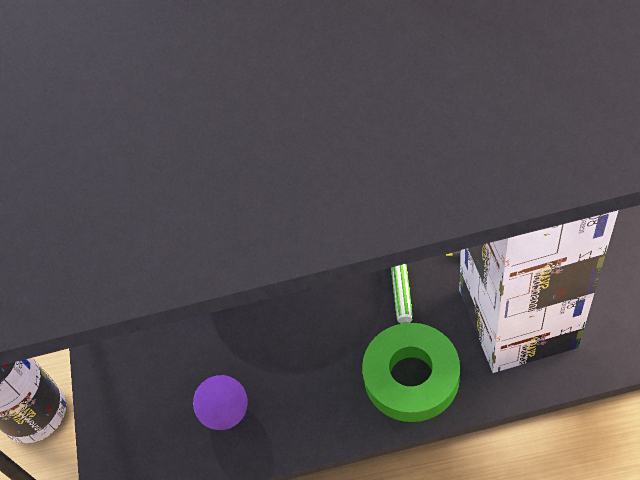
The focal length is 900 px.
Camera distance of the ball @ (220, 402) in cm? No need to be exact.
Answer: 65 centimetres
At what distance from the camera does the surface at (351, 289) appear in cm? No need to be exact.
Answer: 73 centimetres
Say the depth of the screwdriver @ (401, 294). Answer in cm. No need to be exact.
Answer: 71 centimetres
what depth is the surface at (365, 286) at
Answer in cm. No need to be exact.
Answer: 73 centimetres
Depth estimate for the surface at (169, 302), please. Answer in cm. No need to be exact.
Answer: 43 centimetres
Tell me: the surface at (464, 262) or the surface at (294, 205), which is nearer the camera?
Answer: The surface at (294, 205)
